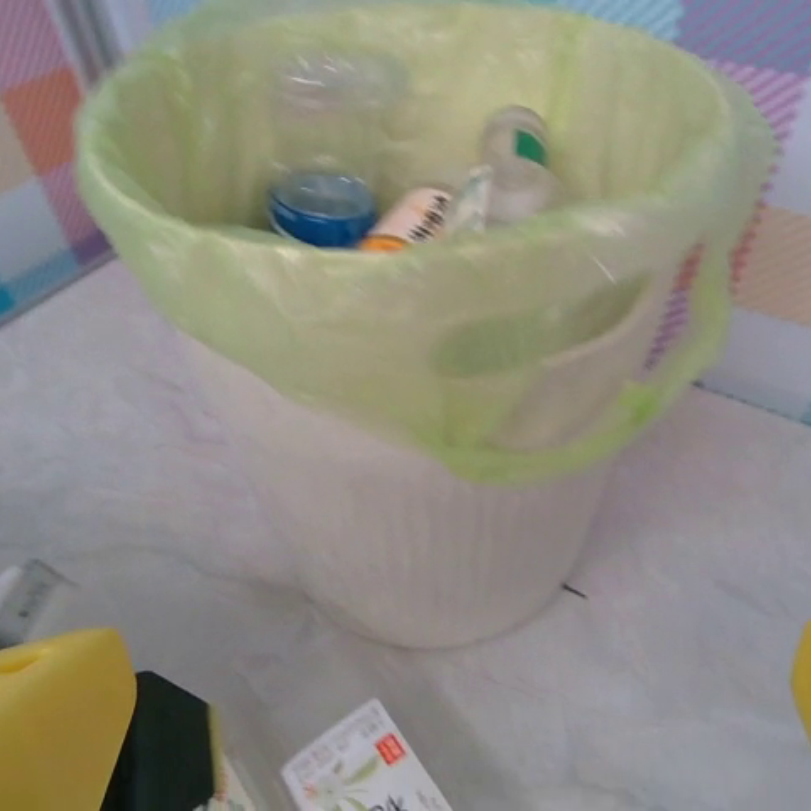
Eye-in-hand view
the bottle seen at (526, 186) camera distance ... 33.1 centimeters.
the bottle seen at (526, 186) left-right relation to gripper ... Right.
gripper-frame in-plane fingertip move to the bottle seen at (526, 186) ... Right by 3.6 centimeters / up by 2.5 centimeters.
